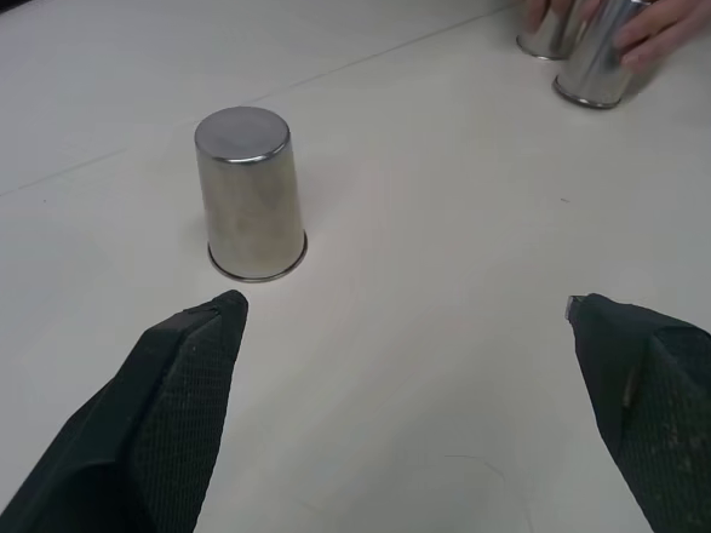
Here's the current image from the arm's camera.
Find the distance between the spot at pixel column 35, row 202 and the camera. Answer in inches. about 11.5 in
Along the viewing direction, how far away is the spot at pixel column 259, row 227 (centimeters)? about 24.4 cm
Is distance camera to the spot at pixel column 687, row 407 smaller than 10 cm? yes
